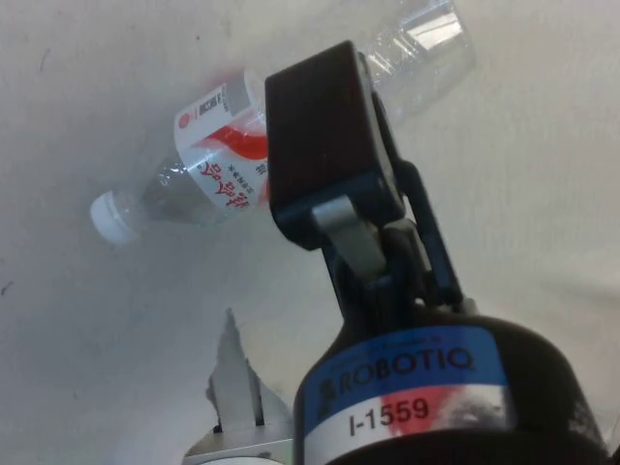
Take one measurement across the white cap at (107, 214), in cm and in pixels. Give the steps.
Physical size ≈ 3.1 cm
Edge pixels: (97, 198), (126, 244)
Size in pixels = √((126 − 97)² + (244 − 198)²) = 54 px
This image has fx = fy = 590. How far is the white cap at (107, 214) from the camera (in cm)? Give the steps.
Depth = focal length × physical size ÷ size in pixels = 590 × 3.1 ÷ 54 = 33.9 cm
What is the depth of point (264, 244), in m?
0.420
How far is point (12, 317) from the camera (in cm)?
42.2
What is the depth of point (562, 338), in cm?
54.8
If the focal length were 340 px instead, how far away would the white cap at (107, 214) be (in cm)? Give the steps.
Depth = focal length × physical size ÷ size in pixels = 340 × 3.1 ÷ 54 = 19.5 cm
